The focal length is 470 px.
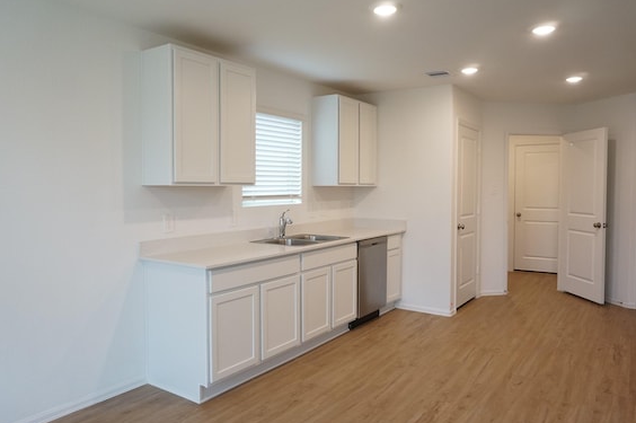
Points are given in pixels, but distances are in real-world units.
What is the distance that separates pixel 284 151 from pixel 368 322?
1870 mm

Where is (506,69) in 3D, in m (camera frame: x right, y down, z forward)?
(1.68, -1.27, 4.20)

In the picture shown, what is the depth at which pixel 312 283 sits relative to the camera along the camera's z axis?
374 centimetres

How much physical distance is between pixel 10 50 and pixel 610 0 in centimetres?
333

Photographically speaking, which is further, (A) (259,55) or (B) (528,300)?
(B) (528,300)

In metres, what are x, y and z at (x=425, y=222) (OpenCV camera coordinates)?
(1.15, 0.12, 5.02)

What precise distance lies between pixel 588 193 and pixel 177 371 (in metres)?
5.01

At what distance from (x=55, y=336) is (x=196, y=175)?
1.29 metres

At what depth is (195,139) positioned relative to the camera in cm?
310

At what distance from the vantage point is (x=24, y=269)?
2541mm

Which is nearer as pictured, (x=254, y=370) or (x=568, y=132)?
(x=254, y=370)

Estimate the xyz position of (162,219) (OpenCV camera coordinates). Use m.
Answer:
(-1.10, 0.06, 3.26)

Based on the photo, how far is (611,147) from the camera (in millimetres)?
5540

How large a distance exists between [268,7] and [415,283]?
3.40 meters

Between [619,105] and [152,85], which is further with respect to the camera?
[619,105]

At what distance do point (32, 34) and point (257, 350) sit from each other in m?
2.37

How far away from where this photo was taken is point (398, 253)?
5094mm

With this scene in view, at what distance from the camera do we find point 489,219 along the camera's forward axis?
5.90 metres

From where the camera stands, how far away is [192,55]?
304 cm

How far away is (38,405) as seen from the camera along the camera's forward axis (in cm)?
261

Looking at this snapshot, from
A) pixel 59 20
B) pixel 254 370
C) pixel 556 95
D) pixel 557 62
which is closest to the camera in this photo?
pixel 59 20

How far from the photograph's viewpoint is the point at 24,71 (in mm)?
2520

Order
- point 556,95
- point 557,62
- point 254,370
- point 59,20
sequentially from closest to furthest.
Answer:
point 59,20
point 254,370
point 557,62
point 556,95
